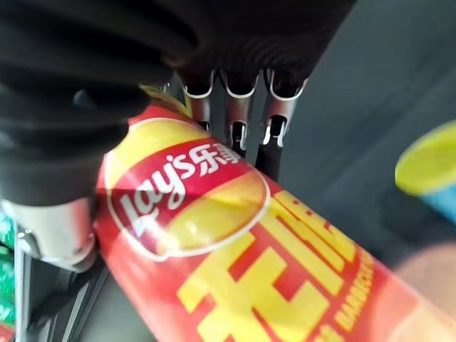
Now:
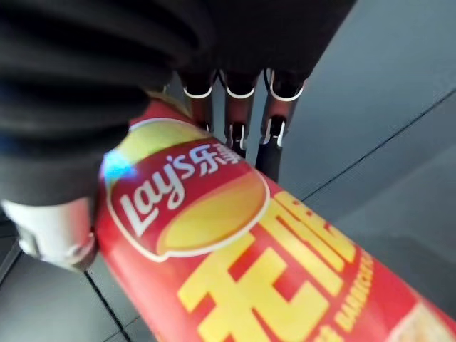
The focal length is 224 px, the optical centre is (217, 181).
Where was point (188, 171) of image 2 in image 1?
moved
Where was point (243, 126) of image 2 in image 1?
on the gripper
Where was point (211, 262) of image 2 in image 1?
moved
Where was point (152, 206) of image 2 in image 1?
moved
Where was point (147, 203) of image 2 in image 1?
moved
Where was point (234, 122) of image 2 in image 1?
on the gripper
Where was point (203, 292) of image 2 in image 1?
moved
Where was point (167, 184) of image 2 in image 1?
moved
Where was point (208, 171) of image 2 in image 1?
moved
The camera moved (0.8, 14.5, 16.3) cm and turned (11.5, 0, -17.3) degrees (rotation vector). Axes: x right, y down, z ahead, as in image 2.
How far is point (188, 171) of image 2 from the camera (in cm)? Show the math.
In image 1: it moved, so can't triangulate
Depth ~ 8.0 cm
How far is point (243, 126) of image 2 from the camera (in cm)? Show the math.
In image 1: it moves with the camera, so can't triangulate
Depth ~ 13.7 cm
